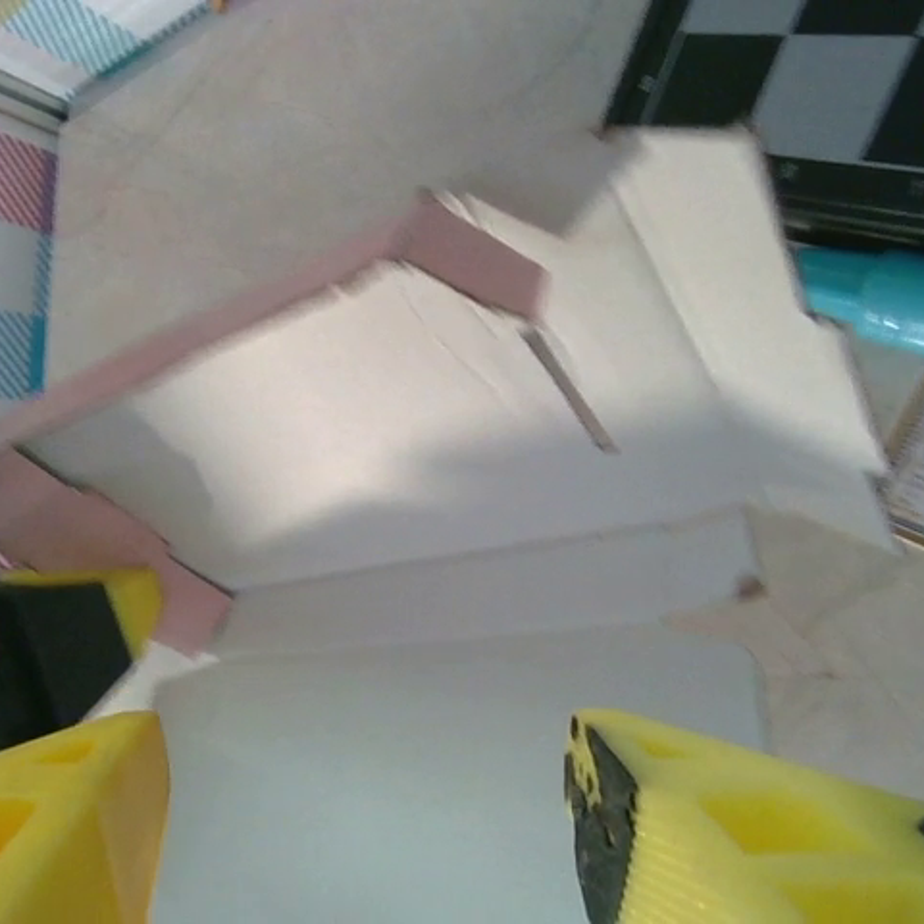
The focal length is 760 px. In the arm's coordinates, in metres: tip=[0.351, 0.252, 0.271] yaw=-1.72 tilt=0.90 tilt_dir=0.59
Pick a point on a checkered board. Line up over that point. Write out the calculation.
Checkered board: pixel (853, 91)
Spot straight below the gripper: (710, 659)
Gap right in the image ≈ 0.042 m
Gap up in the image ≈ 0.181 m
Image right, in the arm's axes = (cos(yaw), sin(yaw)) = (cos(-1.72), sin(-1.72)) = (-0.149, -0.989)
Image up, in the arm's axes = (-sin(yaw), cos(yaw)) = (0.989, -0.149)
Move = gap right × image right + gap up × image up = 0.042 × (-0.149, -0.989) + 0.181 × (0.989, -0.149) = (0.173, -0.069) m
New position = tip + move = (0.351, 0.252) + (0.173, -0.069) = (0.524, 0.183) m
Distance to move = √(0.173² + (-0.069)²) = 0.186 m
Already lined up (within 0.02 m)? 0.186 ≥ 0.02, so no
